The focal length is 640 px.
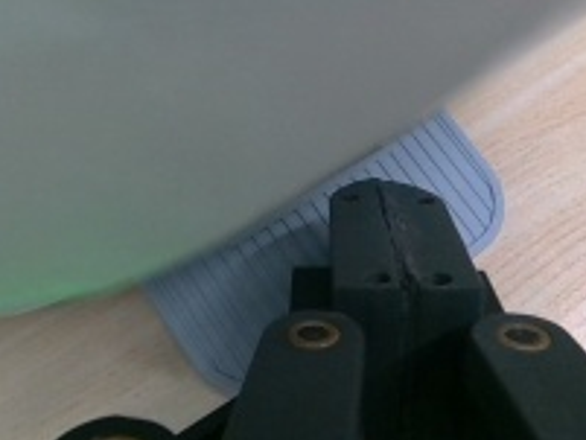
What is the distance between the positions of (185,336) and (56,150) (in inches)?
1.71

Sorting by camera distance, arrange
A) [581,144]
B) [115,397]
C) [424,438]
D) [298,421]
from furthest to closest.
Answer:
[581,144], [115,397], [424,438], [298,421]

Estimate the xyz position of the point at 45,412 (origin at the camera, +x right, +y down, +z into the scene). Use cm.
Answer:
(-4.4, 3.4, 11.5)

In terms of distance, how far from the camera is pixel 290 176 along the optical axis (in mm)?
135

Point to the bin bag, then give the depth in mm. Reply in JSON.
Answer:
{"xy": [153, 48], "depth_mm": 122}

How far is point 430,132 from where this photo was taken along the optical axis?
0.443 ft

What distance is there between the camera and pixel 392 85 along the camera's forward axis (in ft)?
0.451

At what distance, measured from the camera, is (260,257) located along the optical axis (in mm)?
125

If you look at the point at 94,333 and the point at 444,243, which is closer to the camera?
the point at 444,243

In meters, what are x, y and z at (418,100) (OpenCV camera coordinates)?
(0.028, -0.027, 0.141)

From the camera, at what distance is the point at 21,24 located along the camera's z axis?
0.119m

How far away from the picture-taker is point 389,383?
0.253 ft

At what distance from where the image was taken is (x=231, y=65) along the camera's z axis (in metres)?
0.125

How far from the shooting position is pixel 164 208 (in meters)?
0.128

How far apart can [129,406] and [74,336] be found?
0.018m

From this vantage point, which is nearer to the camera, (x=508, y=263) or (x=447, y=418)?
(x=447, y=418)

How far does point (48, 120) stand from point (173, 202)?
0.028 metres
